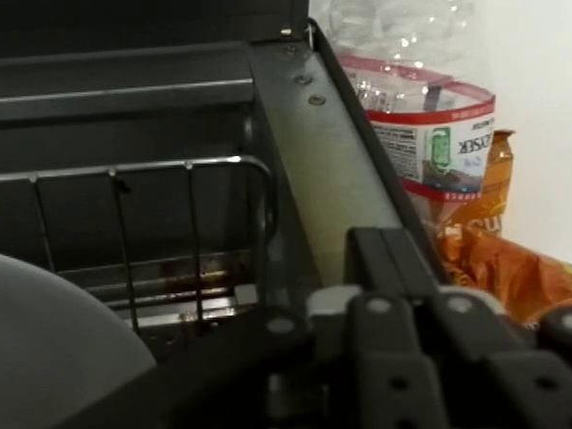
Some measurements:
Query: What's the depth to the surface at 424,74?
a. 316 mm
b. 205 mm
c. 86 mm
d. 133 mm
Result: a. 316 mm
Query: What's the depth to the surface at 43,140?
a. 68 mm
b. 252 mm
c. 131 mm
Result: b. 252 mm
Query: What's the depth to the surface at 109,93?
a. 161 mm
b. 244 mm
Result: b. 244 mm
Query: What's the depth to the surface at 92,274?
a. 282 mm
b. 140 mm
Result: a. 282 mm
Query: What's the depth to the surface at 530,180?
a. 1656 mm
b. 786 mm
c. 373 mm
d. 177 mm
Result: c. 373 mm
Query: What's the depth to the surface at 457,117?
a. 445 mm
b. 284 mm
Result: b. 284 mm
